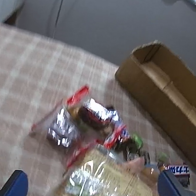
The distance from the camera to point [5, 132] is 21.1 centimeters.
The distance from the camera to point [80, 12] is 69.9 centimeters.
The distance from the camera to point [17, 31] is 33.2 centimeters.
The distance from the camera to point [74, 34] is 77.5 centimeters.
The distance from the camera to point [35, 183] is 18.8 centimeters.
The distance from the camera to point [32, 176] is 19.2 centimeters.
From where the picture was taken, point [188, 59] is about 79.3 centimeters away.
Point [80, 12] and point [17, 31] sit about 43.0 centimeters from each other.
